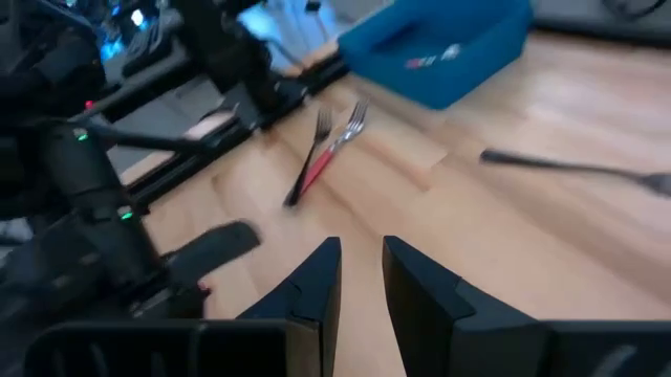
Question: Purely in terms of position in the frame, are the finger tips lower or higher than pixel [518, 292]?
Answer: higher

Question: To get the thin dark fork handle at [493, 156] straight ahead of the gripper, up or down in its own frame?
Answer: down

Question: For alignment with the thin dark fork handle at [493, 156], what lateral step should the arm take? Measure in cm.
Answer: 16.4cm right

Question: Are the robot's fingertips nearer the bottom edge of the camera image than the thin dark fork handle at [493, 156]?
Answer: yes

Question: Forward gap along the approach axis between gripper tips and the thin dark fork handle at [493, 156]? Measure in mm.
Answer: 264mm

